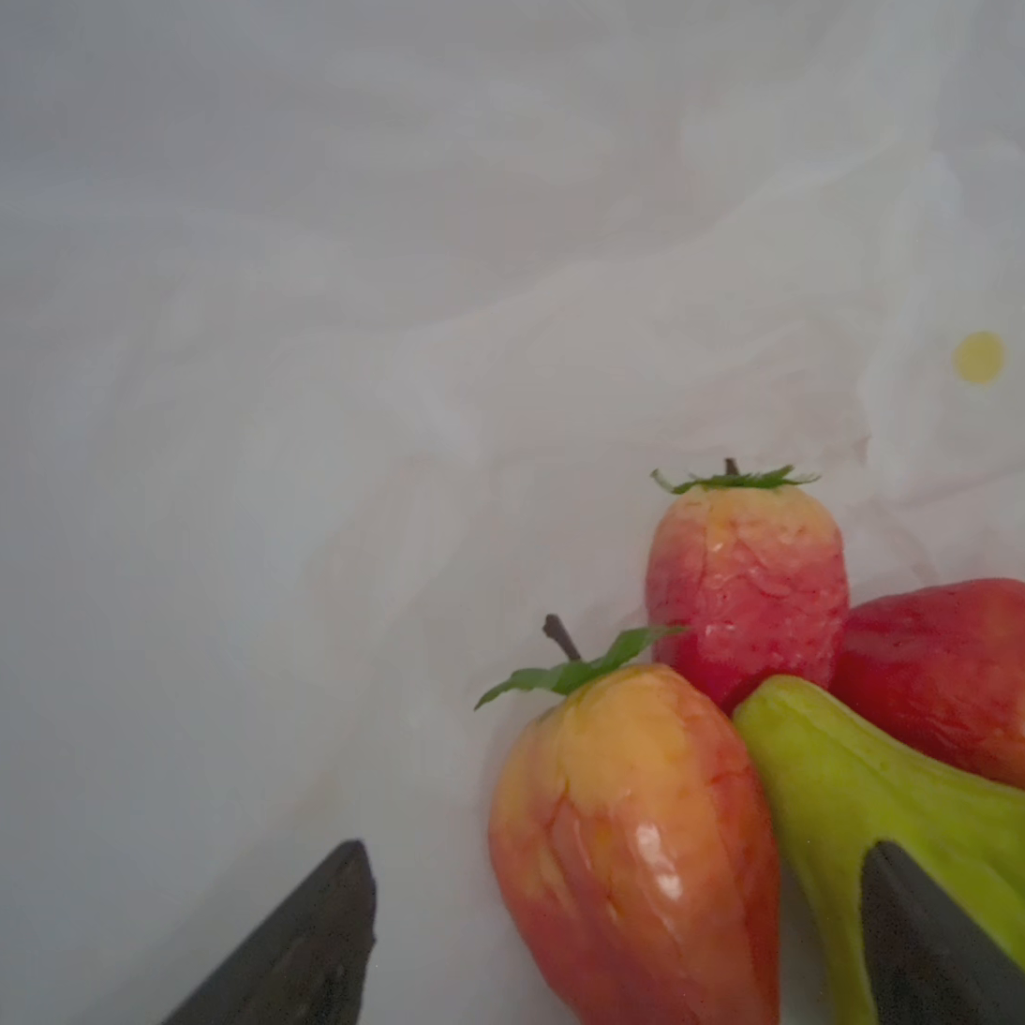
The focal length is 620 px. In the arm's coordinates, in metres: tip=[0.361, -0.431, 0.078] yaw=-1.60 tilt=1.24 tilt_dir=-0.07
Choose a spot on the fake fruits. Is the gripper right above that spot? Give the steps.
Fake fruits: at (969, 679)
Going straight down, the gripper lands at: (567, 949)
Error right in the image ≈ 0.097 m
Error up in the image ≈ 0.051 m
Image right, in the arm's axes = (cos(yaw), sin(yaw)) = (cos(-1.60), sin(-1.60)) = (-0.029, -1.000)
Image up, in the arm's axes = (-sin(yaw), cos(yaw)) = (1.000, -0.029)
Move = error right × image right + error up × image up = 0.097 × (-0.029, -1.000) + 0.051 × (1.000, -0.029) = (0.048, -0.098) m
Goal = tip + move = (0.361, -0.431) + (0.048, -0.098) = (0.409, -0.529) m
Length of the move = √(0.048² + (-0.098)²) = 0.109 m
Lined up (within 0.02 m)? 0.109 ≥ 0.02, so no
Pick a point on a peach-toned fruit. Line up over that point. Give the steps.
Peach-toned fruit: at (630, 845)
Going straight down, the gripper lands at: (567, 949)
Error right in the image ≈ 0.010 m
Error up in the image ≈ 0.011 m
Image right, in the arm's axes = (cos(yaw), sin(yaw)) = (cos(-1.60), sin(-1.60)) = (-0.029, -1.000)
Image up, in the arm's axes = (-sin(yaw), cos(yaw)) = (1.000, -0.029)
Move = error right × image right + error up × image up = 0.010 × (-0.029, -1.000) + 0.011 × (1.000, -0.029) = (0.011, -0.010) m
Goal = tip + move = (0.361, -0.431) + (0.011, -0.010) = (0.372, -0.441) m
Length of the move = √(0.011² + (-0.010)²) = 0.015 m
Already lined up (within 0.02 m)? 0.015 < 0.02, so yes
